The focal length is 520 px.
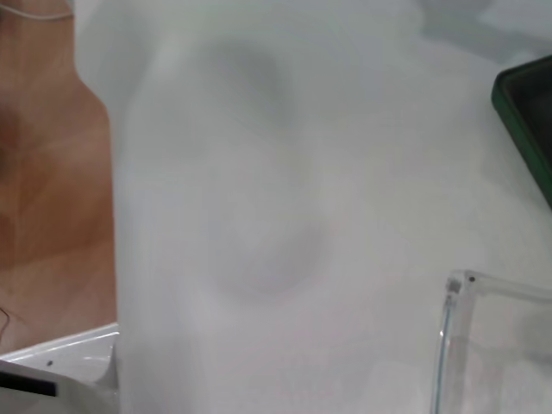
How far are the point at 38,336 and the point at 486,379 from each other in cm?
103.9

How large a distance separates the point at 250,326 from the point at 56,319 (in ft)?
3.10

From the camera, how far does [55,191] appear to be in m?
1.21

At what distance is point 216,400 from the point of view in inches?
10.29

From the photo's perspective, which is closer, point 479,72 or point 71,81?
point 479,72

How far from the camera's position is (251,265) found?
288mm

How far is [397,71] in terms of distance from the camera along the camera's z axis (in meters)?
0.32

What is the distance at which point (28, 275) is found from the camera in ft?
3.73

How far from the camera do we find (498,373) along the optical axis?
245 mm

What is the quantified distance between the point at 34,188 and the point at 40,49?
1.308 ft

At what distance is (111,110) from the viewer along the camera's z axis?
35.2 centimetres

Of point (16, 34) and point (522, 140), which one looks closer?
point (522, 140)

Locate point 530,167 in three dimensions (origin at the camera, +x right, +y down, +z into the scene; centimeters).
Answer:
(13.1, -2.2, 27.9)

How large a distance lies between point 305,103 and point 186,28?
4.38 inches

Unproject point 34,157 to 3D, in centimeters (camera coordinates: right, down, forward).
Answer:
(-58.6, -12.2, 125.3)

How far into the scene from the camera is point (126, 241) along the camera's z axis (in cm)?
30.6

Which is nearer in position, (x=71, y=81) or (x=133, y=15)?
(x=133, y=15)
